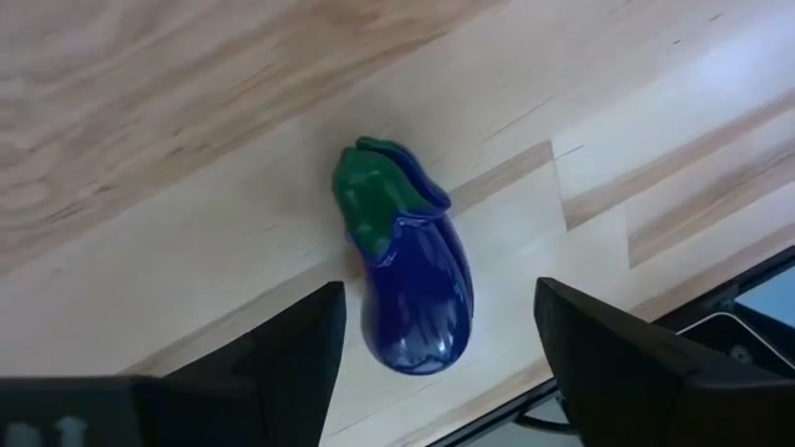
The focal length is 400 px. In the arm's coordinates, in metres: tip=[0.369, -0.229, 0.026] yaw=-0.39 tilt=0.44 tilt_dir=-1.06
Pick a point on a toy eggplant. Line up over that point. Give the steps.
Toy eggplant: pixel (410, 279)
Going straight down, the gripper lands at: (437, 295)
Gap right in the picture ~ -0.007 m
Gap up in the picture ~ 0.006 m
Picture right, in the arm's axes = (cos(yaw), sin(yaw)) = (cos(-0.39), sin(-0.39)) = (0.925, -0.380)
Picture up, in the arm's axes = (-sin(yaw), cos(yaw)) = (0.380, 0.925)
Move = gap right * picture right + gap up * picture up = -0.007 * (0.925, -0.380) + 0.006 * (0.380, 0.925) = (-0.004, 0.008) m
New position = tip + move = (0.369, -0.229) + (-0.004, 0.008) = (0.365, -0.221) m
Length of the move = sqrt((-0.004)**2 + 0.008**2) = 0.009 m
Lined up already (within 0.02 m)? 0.009 < 0.02, so yes
